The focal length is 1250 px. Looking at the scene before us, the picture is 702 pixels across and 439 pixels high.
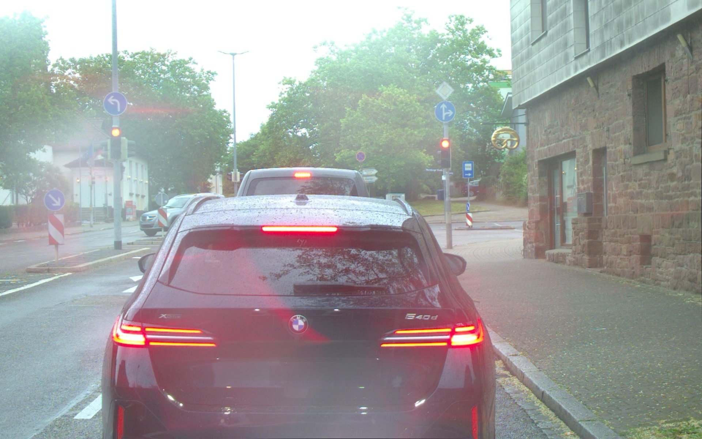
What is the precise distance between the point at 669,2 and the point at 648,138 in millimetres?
2765

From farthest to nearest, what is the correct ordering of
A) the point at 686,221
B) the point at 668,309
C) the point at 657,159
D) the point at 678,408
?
the point at 657,159, the point at 686,221, the point at 668,309, the point at 678,408

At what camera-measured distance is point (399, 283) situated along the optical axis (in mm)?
5403

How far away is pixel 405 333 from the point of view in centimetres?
527

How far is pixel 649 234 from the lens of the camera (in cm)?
1840

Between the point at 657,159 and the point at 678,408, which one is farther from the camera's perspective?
the point at 657,159

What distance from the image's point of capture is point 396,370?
530 cm

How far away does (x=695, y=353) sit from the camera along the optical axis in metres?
11.0

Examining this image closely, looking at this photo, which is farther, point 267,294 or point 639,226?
point 639,226

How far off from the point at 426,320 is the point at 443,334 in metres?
0.13

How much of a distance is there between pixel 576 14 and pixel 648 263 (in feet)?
18.3

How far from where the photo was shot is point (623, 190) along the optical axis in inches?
798

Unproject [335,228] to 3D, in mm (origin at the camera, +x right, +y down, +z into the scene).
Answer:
(-54, 55, 5305)

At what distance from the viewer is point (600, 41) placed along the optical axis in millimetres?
21376

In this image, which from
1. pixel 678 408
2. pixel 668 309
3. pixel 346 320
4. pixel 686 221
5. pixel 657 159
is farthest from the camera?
pixel 657 159

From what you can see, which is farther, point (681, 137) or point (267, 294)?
point (681, 137)

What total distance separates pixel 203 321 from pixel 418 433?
1023mm

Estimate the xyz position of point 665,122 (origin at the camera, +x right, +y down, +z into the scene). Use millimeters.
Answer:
(4728, -1382, 18711)

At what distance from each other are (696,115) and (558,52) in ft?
23.7

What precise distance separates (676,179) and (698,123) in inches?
47.9

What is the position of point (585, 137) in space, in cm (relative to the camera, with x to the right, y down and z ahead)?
(430, -140, 2280)

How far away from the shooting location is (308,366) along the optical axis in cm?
528

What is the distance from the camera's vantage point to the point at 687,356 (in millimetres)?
10797
